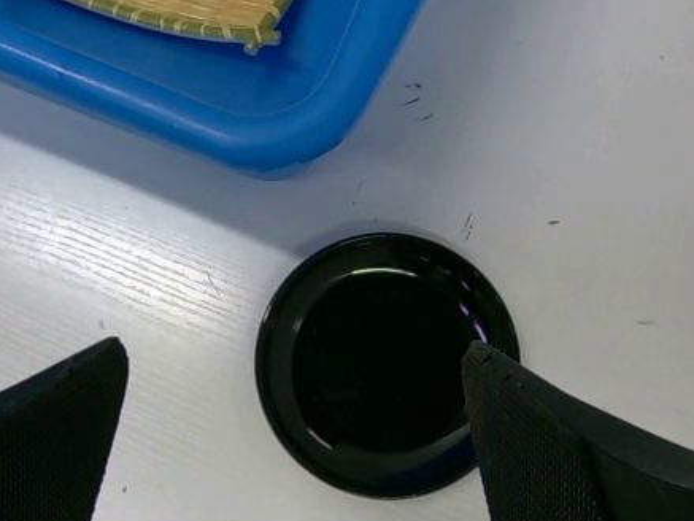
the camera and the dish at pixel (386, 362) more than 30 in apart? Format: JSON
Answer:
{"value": false}
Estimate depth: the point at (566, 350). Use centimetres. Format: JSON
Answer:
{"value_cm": 37.2}
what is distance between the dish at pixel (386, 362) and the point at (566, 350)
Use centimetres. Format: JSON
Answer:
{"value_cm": 10.8}
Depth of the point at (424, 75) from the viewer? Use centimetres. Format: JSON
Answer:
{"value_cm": 39.9}
